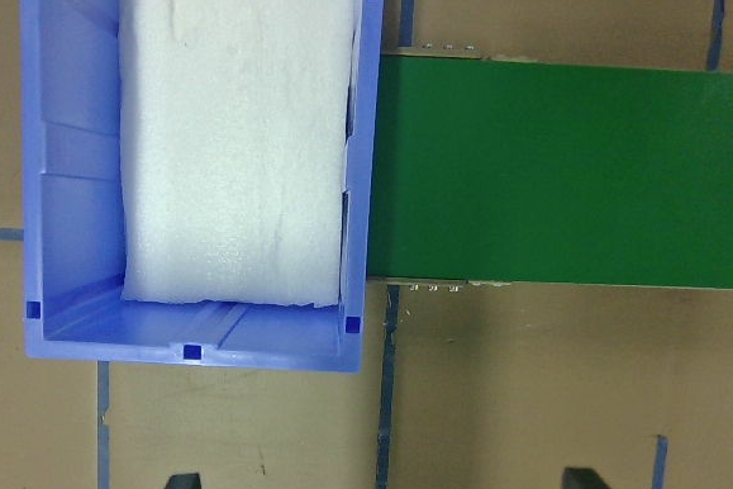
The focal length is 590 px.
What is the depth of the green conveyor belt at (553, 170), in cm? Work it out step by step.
Real span ≈ 14.5 cm
Endpoints: (550, 280), (557, 66)
Span in pixels = √((557 - 550)² + (280 - 66)²) = 214 px
Depth = focal length × real span / span in pixels = 590 × 14.5 / 214 = 40.0 cm
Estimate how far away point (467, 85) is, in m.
0.395
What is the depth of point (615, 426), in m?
0.502
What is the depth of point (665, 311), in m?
0.488
